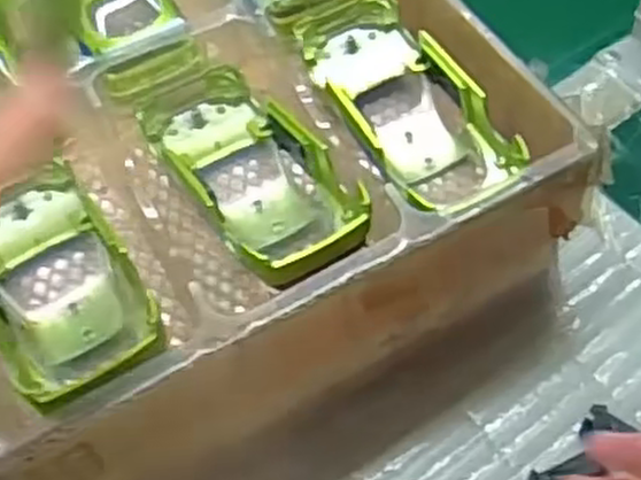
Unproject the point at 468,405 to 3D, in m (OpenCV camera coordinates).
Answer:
(0.065, 0.072, 0.377)

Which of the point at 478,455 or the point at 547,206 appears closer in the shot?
the point at 547,206

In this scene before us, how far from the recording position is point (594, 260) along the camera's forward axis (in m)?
0.410

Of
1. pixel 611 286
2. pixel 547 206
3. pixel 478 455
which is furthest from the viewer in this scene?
pixel 611 286

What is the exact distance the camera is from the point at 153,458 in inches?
12.16

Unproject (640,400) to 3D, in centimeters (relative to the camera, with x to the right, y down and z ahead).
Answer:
(13.9, 6.9, 36.9)

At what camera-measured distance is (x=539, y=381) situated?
14.90 inches

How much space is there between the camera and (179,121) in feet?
1.302

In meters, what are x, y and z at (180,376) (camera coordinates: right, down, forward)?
(-0.046, 0.045, 0.295)

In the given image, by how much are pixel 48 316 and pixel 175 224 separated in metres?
0.064

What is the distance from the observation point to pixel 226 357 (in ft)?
0.978

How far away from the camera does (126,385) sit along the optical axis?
0.290 metres

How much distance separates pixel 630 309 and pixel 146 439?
0.225 metres

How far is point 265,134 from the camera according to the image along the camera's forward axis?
384 mm

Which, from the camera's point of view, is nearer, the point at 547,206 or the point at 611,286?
the point at 547,206

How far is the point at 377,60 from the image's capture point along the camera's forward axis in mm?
405

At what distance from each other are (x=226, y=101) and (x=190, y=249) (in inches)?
3.05

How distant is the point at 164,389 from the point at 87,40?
191 mm

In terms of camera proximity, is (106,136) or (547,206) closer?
(547,206)

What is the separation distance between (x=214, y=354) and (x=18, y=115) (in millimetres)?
106

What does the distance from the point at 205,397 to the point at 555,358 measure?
0.552 feet

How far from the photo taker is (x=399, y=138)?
388 millimetres

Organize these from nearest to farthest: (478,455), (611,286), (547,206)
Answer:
(547,206), (478,455), (611,286)
